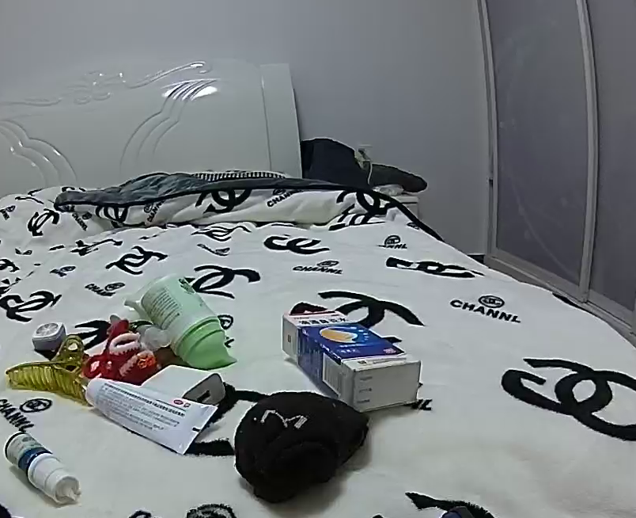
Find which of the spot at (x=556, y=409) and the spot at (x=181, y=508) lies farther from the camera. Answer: spot at (x=556, y=409)
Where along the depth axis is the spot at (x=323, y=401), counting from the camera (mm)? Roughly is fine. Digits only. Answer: 251
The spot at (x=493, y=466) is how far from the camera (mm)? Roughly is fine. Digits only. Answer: 251
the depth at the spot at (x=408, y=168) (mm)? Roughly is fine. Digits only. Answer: 2501
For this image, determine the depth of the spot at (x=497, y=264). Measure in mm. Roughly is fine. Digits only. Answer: 2612
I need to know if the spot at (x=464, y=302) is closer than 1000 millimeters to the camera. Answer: yes
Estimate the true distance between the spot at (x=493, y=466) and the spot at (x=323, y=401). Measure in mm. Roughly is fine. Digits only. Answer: 108
